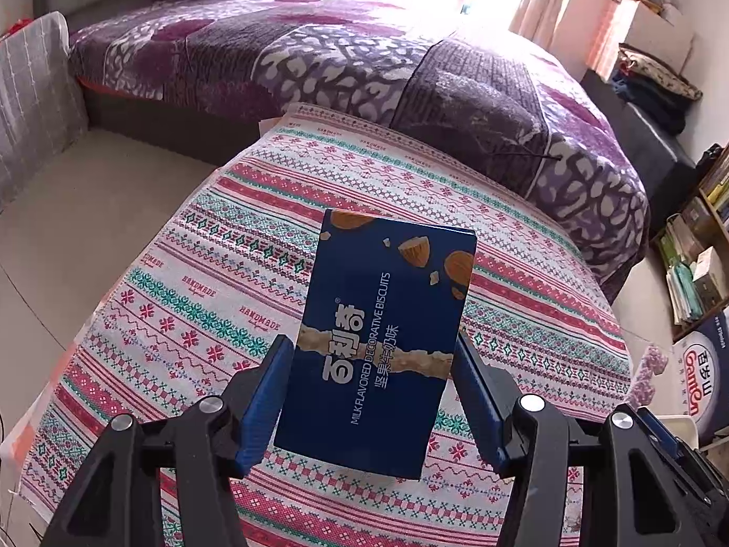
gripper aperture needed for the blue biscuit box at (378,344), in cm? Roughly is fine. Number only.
5
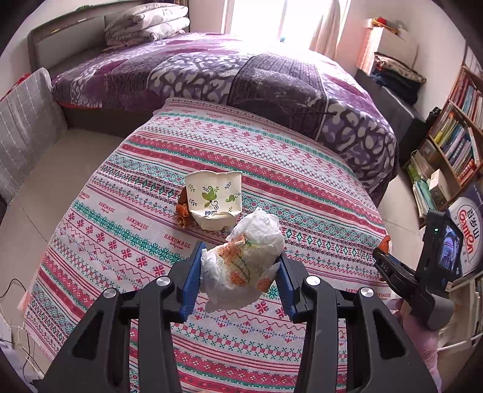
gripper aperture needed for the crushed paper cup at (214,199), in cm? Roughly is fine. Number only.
8
